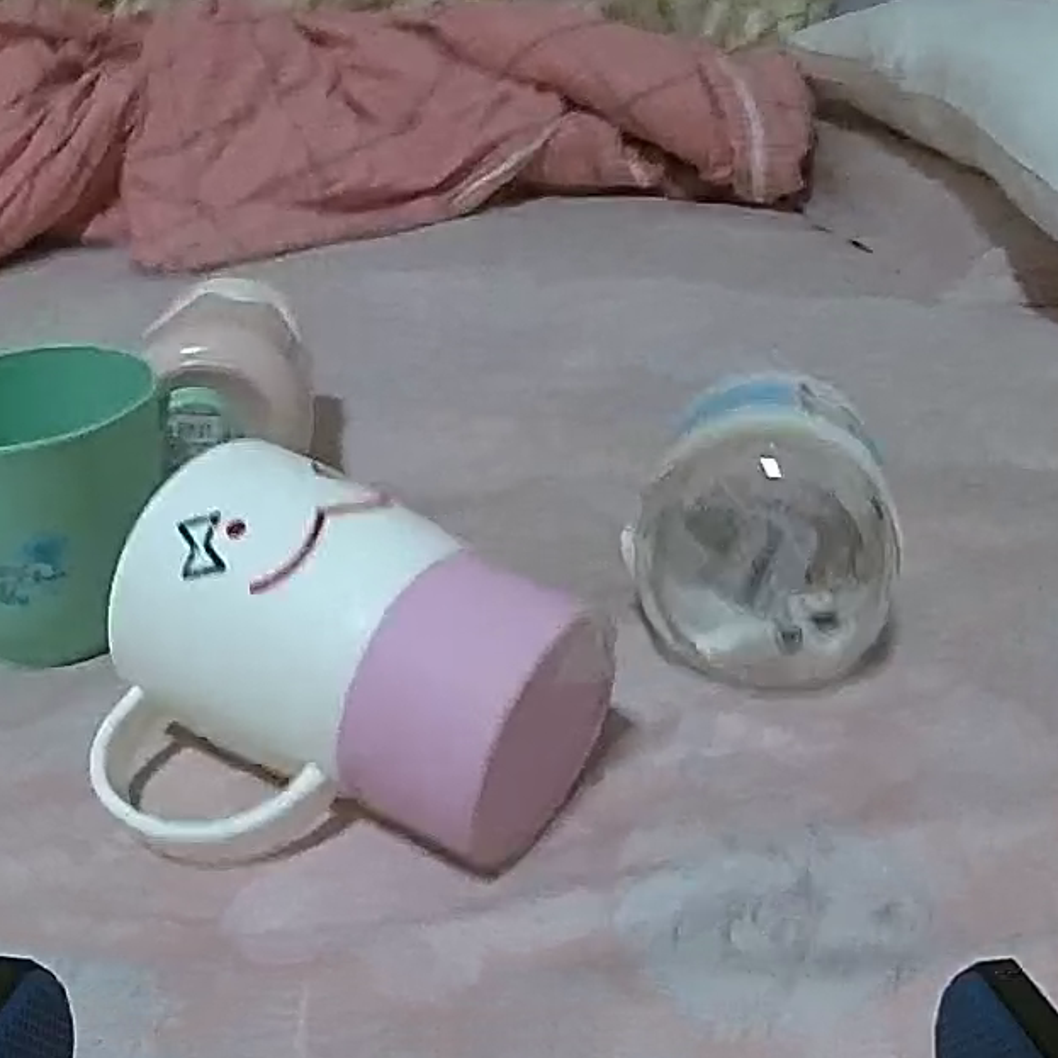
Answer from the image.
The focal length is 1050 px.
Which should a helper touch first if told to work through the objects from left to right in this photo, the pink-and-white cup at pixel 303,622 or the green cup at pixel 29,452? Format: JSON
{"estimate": "the green cup"}

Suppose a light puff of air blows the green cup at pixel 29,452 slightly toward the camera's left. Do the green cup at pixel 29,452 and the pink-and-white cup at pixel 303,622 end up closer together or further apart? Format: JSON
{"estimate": "further apart"}

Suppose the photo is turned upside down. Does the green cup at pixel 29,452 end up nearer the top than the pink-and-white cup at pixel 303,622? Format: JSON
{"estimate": "no"}

